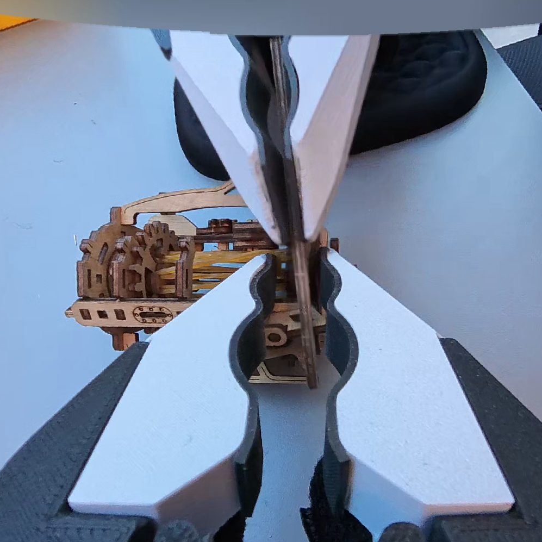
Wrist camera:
**From where the camera sits, does the thin dark wooden panel near (306, 316) lie nearer than the wooden model near (140, 276)?**
yes

**What's the depth to the surface at (510, 297)? Answer in cm. Number only.**
18.8

**Depth estimate for the surface at (480, 212), please. Answer in cm. Number only.**
21.3

**Distance from camera to the surface at (43, 146) minus distance to the surface at (188, 408): what is it? Answer in cm. Number only.**
23.7

